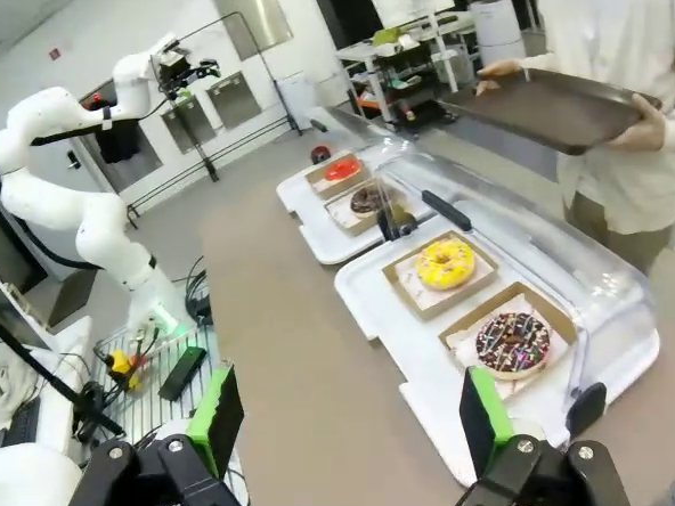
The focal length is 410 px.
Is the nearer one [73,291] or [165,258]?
[165,258]

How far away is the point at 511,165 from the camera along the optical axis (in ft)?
7.829

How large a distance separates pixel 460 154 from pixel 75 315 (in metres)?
3.249

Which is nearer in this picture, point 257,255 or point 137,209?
point 257,255

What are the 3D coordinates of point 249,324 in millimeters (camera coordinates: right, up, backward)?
(-163, -131, -746)

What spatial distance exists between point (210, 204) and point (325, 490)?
3.318 meters

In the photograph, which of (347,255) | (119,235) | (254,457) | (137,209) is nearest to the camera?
(254,457)

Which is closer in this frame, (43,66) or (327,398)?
(327,398)

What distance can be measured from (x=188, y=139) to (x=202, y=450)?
14.298 ft

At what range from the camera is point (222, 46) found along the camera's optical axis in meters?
3.645

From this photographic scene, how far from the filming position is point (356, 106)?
364.6cm

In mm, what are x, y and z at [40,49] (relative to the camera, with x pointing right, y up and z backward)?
(-2879, 2016, -2927)

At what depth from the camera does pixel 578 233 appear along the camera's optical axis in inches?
15.21

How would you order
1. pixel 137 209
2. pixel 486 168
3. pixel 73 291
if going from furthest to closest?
pixel 137 209
pixel 73 291
pixel 486 168

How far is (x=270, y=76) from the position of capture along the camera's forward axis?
394.3 centimetres

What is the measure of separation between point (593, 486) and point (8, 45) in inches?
185.24

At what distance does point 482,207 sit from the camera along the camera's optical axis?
44.5cm

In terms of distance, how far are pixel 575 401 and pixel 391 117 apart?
126.08 inches

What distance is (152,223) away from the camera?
12.226 ft

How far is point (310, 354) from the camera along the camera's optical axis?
630 mm

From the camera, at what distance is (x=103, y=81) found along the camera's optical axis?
3355 millimetres

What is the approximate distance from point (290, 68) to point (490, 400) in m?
4.348

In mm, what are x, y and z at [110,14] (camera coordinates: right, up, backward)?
(-2159, 2308, -3064)
